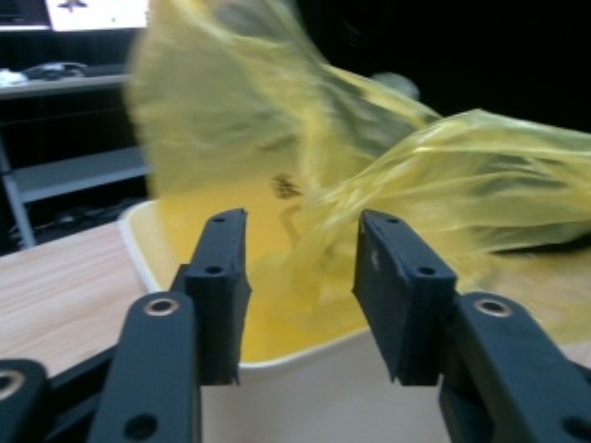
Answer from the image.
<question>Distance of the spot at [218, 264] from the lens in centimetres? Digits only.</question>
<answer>8.0</answer>
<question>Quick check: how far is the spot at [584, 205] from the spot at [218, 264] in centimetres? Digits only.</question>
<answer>12.6</answer>
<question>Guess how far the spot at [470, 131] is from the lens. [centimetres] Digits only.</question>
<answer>16.7</answer>
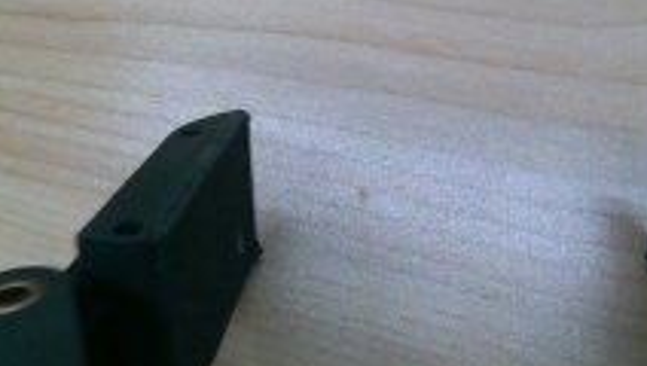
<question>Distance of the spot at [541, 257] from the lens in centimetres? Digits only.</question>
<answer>10.4</answer>
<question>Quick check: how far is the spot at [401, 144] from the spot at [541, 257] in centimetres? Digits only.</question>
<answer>3.0</answer>
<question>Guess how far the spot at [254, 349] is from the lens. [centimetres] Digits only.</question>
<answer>10.3</answer>
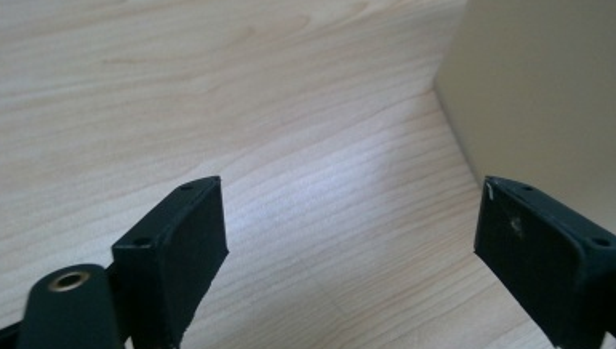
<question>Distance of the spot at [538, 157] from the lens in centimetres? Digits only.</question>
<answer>15.3</answer>
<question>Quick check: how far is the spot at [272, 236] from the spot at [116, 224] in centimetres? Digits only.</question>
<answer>7.6</answer>
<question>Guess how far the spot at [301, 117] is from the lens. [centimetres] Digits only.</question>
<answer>20.9</answer>
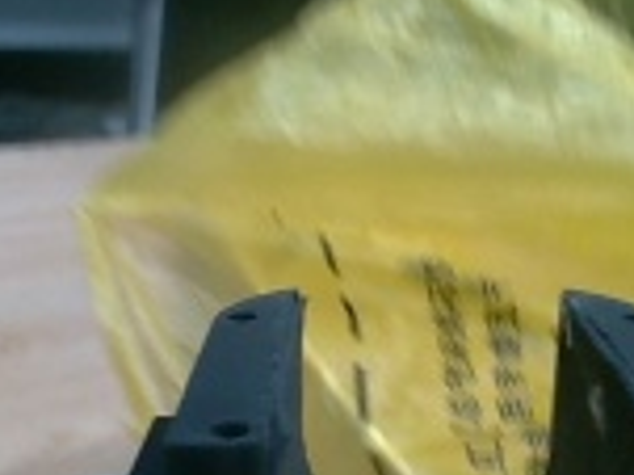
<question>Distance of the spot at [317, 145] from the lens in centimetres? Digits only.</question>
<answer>17.8</answer>
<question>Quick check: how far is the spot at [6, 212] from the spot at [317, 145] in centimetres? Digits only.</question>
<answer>31.1</answer>
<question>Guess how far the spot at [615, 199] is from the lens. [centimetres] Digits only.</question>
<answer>16.9</answer>
